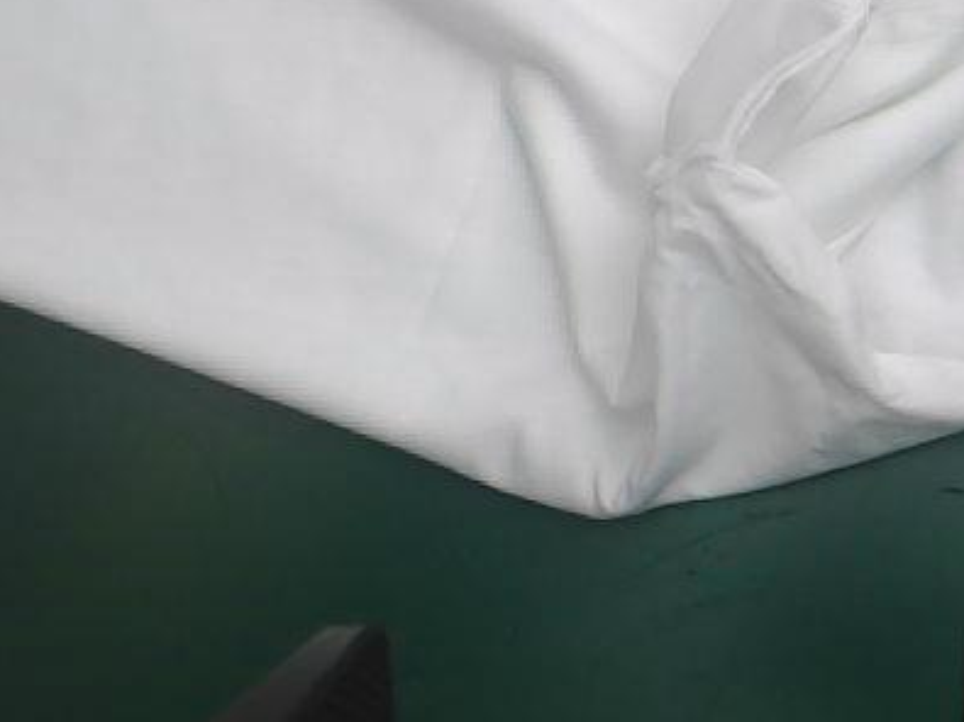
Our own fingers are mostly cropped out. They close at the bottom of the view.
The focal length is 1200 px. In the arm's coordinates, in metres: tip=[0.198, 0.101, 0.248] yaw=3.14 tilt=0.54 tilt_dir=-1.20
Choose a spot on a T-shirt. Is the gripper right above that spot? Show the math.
T-shirt: pixel (364, 162)
Where the gripper would land: (811, 625)
Offset right in the image ≈ -0.117 m
Offset up in the image ≈ 0.119 m
Image right, in the arm's axes = (cos(yaw), sin(yaw)) = (cos(3.14), sin(3.14)) = (-1.000, 0.002)
Image up, in the arm's axes = (-sin(yaw), cos(yaw)) = (-0.002, -1.000)
Move = offset right * image right + offset up * image up = -0.117 * (-1.000, 0.002) + 0.119 * (-0.002, -1.000) = (0.117, -0.119) m
Target = tip + move = (0.198, 0.101) + (0.117, -0.119) = (0.315, -0.018) m
Distance to move = sqrt(0.117^2 + (-0.119)^2) = 0.167 m
Lined up (within 0.02 m)? 0.167 >= 0.02, so no
